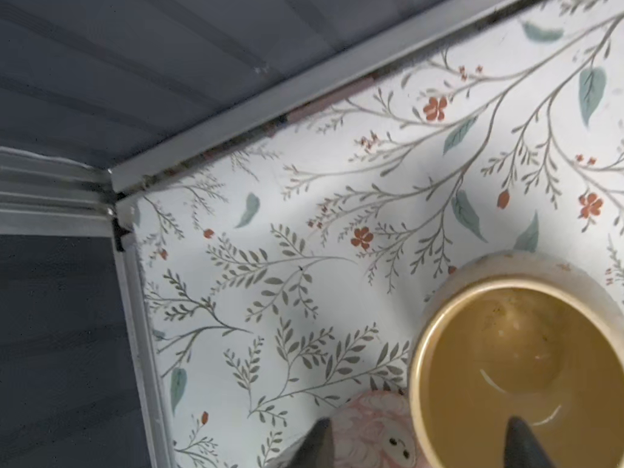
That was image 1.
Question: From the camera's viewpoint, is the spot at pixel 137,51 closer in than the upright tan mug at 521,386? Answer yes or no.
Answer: no

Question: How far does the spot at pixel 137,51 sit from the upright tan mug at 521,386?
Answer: Roughly 29.4 centimeters.

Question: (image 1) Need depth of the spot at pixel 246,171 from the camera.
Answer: 32.2 centimeters.

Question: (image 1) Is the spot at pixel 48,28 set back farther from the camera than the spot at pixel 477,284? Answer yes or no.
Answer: yes

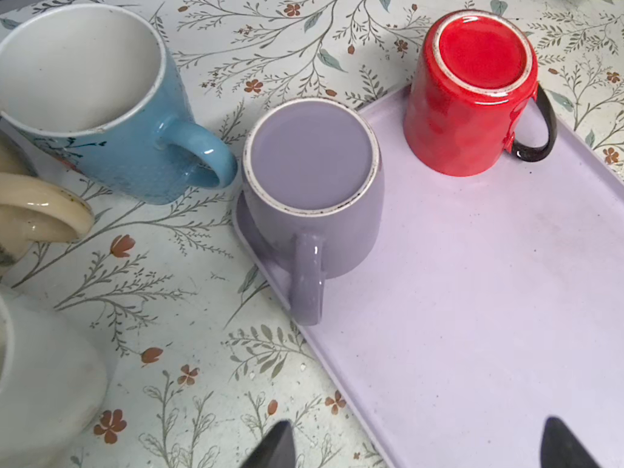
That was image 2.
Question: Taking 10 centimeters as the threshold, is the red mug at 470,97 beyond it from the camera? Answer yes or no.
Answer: yes

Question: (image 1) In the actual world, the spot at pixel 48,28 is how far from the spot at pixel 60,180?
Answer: Just about 17.1 centimeters.

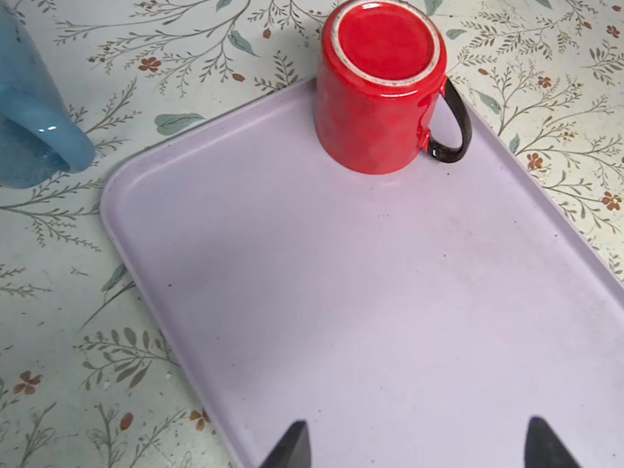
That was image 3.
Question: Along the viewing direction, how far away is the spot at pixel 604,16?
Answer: That's 38.0 centimeters.

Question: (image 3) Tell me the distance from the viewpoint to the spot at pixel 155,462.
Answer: It's 25.7 centimeters away.

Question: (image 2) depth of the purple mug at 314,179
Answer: That's 22.9 centimeters.

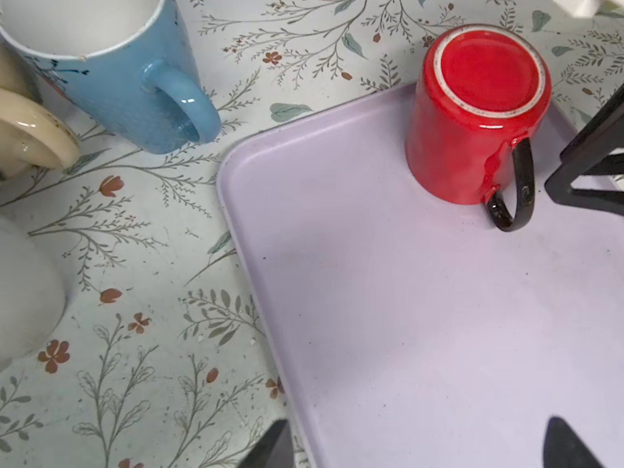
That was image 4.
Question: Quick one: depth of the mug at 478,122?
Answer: I'd say 21.6 centimeters.

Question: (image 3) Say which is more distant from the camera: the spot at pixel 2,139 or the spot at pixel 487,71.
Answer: The spot at pixel 487,71 is the farther one.

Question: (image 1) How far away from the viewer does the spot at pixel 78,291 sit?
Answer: Approximately 41.8 centimeters.

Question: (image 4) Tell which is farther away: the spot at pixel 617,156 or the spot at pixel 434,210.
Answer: That would be the spot at pixel 434,210.

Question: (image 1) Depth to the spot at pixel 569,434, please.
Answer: Roughly 16.0 centimeters.

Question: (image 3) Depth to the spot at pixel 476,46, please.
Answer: Depth: 36.3 centimeters.

